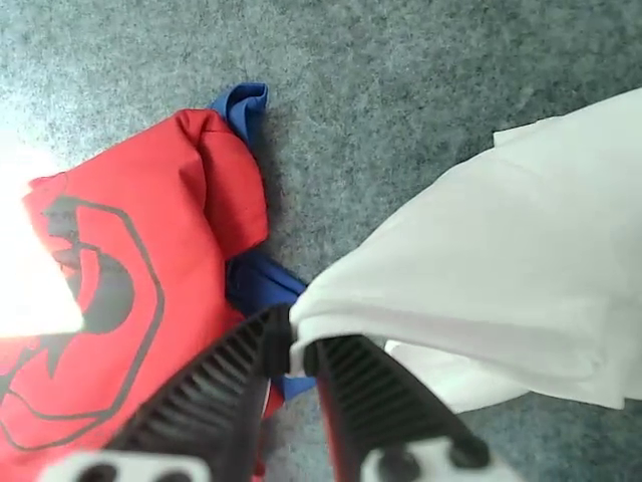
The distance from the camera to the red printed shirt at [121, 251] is 206 mm.
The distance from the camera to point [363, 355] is 112 mm.
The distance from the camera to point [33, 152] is 267 mm.
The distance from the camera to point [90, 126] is 258 mm.
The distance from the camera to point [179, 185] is 197 mm.
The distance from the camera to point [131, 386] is 195 mm.
